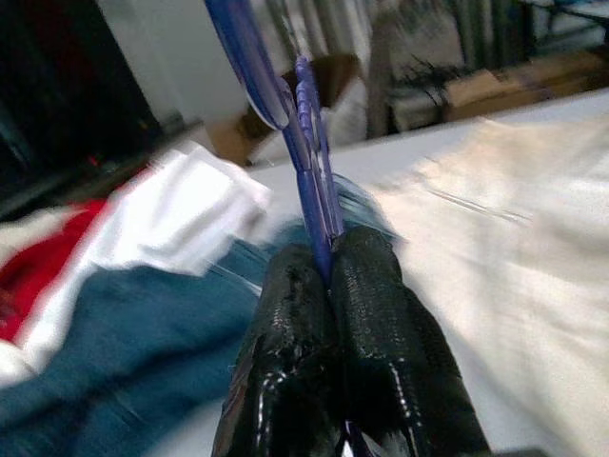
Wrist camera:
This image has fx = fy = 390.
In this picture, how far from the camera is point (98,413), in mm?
Approximately 234 millimetres

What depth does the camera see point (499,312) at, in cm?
Approximately 24.6 centimetres

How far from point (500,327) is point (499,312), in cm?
Approximately 1.2 centimetres

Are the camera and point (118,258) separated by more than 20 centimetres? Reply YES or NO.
YES

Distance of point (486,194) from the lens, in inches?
Approximately 14.6 inches

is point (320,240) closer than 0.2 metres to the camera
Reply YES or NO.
YES

